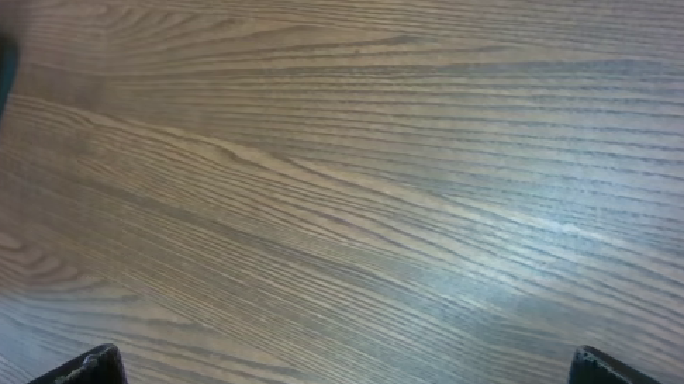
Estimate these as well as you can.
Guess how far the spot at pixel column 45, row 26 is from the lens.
56.1 cm
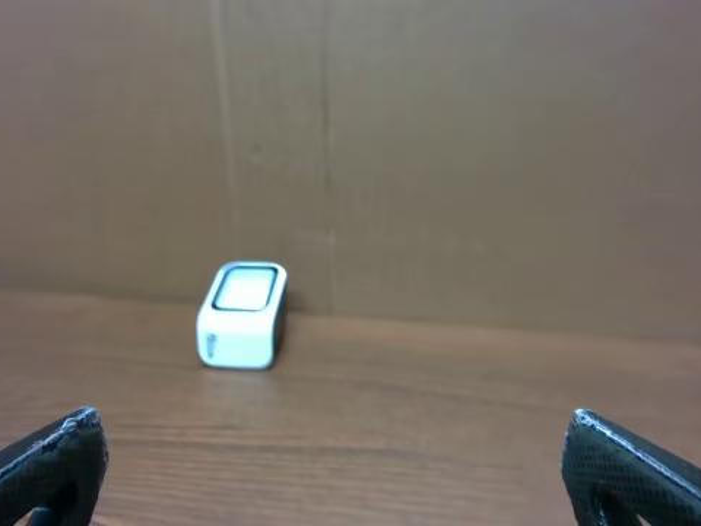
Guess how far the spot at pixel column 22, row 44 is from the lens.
66.1 cm
